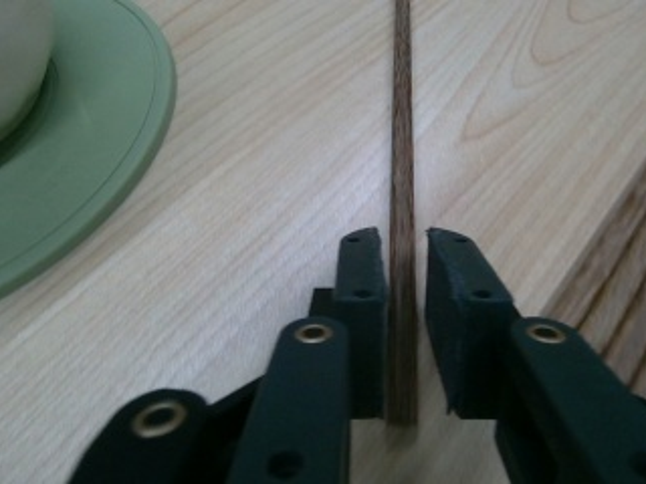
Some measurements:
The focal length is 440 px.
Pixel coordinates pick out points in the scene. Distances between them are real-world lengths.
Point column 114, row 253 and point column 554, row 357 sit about 11cm from each other.
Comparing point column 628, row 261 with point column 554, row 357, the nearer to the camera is point column 554, row 357.
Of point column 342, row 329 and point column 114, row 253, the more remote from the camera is point column 114, row 253.
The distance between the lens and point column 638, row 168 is 12cm.
